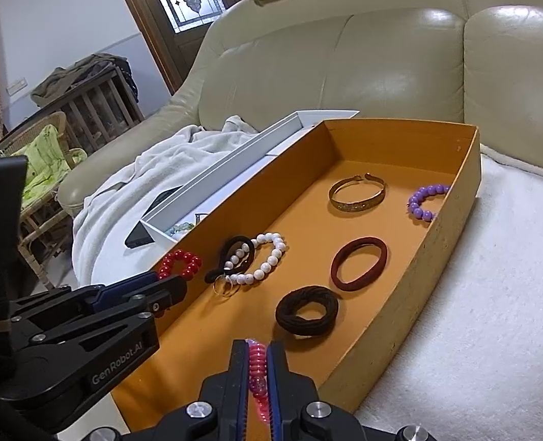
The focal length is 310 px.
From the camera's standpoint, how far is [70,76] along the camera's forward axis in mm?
1697

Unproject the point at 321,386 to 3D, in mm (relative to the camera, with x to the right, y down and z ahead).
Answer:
(24, 74, 126)

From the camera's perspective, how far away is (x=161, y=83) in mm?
2570

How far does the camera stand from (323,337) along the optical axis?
0.696 ft

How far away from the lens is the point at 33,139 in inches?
55.18

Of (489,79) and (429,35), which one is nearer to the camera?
(489,79)

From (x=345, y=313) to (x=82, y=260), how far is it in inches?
21.38

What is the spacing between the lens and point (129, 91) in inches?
72.10

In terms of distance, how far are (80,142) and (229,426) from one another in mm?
2111

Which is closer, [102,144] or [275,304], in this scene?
[275,304]

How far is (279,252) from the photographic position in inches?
11.57

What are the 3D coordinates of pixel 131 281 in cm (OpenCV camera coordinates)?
(-9.3, 3.9, 19.2)

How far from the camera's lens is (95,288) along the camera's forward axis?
17.6cm

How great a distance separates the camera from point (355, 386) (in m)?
0.149

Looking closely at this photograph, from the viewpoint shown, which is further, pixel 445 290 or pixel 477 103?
pixel 477 103

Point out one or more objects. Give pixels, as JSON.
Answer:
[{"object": "pink translucent bead bracelet", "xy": [255, 366]}]

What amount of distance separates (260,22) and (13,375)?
95.1 cm

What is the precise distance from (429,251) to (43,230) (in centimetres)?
157.4
